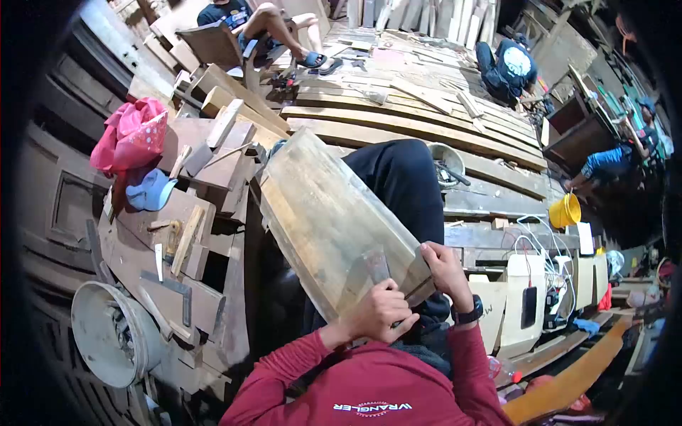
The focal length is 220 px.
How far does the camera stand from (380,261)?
16.09 inches

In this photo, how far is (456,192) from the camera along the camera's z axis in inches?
53.88

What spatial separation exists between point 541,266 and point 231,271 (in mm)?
1215

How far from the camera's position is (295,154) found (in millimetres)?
604

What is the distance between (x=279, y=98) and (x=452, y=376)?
6.525 ft

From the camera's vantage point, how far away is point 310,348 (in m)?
0.35

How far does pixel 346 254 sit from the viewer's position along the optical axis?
457 mm

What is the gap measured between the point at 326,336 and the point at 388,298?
14.2cm

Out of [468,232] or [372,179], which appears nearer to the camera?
[372,179]

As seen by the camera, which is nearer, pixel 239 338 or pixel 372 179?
pixel 372 179

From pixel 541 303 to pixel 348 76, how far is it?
1.87m

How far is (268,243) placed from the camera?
2.989 ft

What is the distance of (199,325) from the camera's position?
1.345ft

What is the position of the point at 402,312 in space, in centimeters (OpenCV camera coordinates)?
(8.5, 16.4, 31.0)

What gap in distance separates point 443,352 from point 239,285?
694mm

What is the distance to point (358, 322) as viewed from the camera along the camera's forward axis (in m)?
0.33

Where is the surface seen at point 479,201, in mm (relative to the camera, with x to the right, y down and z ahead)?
(909, -56, 1316)

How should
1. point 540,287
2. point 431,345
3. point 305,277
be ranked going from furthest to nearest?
point 540,287 → point 305,277 → point 431,345

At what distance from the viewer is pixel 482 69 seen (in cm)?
160.3

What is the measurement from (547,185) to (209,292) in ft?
8.72

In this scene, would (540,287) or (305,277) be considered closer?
(305,277)

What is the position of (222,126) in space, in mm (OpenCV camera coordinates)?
(-398, -262, 567)

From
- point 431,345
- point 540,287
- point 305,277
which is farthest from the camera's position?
point 540,287
